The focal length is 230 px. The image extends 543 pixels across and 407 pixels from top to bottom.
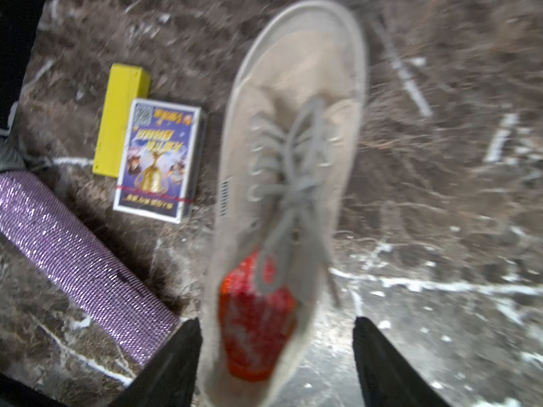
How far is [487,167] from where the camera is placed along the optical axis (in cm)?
17.2

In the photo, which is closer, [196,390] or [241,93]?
[241,93]

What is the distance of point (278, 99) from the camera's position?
143 mm

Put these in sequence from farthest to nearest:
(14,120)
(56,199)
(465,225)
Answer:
(14,120)
(56,199)
(465,225)

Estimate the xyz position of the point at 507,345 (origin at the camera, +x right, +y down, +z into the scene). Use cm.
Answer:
(17.3, 9.8, 17.1)

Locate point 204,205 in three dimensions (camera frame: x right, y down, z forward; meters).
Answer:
(-0.058, 0.001, 0.200)

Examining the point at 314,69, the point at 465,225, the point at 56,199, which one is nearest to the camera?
the point at 314,69

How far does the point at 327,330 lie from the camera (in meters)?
0.187

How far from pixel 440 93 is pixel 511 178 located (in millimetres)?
79

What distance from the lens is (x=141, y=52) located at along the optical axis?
0.683 ft

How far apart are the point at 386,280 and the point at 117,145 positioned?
9.56 inches

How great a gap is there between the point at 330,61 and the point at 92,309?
0.771 ft

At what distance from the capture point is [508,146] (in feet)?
0.560

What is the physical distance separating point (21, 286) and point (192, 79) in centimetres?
24.5

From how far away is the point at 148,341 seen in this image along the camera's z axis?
17.3 centimetres

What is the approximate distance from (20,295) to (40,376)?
0.073 meters

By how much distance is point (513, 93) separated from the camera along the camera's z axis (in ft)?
0.558

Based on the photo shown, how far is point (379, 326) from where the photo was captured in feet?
0.596

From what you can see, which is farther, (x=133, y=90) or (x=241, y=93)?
(x=133, y=90)

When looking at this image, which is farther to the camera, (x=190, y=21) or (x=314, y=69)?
(x=190, y=21)

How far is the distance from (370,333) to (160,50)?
0.826 ft

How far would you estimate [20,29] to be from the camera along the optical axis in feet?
0.728

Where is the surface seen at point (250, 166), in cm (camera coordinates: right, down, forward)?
(-1.2, -2.0, 13.2)
